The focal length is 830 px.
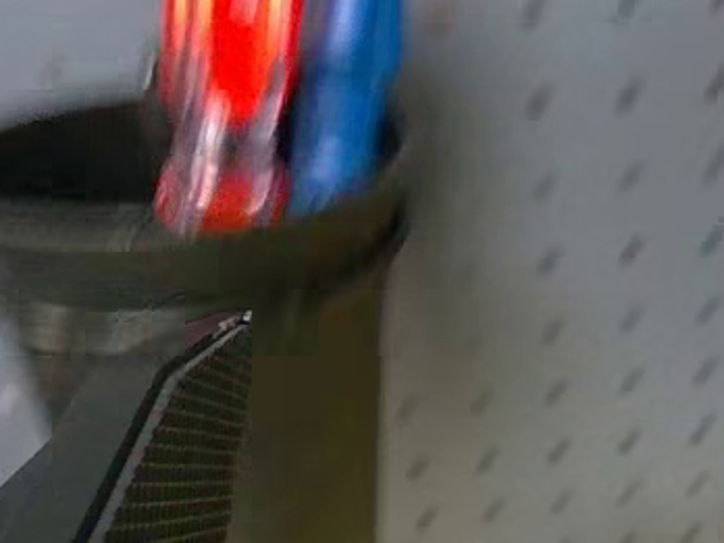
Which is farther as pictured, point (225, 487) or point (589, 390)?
point (589, 390)

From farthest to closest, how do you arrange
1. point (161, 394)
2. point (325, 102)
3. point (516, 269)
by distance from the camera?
point (516, 269)
point (325, 102)
point (161, 394)

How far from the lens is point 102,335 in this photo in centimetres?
13.9

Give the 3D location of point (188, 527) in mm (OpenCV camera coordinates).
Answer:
(-16, 24, 81)

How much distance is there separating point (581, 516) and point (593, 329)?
0.267ft

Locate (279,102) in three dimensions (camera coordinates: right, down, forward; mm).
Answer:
(-15, -32, 157)

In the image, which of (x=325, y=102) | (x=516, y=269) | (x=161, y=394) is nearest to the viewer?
(x=161, y=394)

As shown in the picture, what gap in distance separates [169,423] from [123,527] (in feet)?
0.038

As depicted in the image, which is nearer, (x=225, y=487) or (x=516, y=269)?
(x=225, y=487)

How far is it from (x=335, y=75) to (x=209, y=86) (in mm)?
23

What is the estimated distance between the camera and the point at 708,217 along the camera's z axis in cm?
21.7

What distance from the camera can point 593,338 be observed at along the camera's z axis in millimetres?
241

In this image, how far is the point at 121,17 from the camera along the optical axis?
0.195 meters

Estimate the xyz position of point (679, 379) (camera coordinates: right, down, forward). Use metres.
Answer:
(0.099, 0.034, 0.248)

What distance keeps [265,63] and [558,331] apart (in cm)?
12.9

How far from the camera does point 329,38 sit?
15.4 centimetres

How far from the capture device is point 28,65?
203 mm

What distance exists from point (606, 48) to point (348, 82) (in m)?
0.076

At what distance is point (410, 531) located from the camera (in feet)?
0.953

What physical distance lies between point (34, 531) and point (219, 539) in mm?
28

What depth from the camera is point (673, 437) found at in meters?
0.261

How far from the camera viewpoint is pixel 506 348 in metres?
0.245
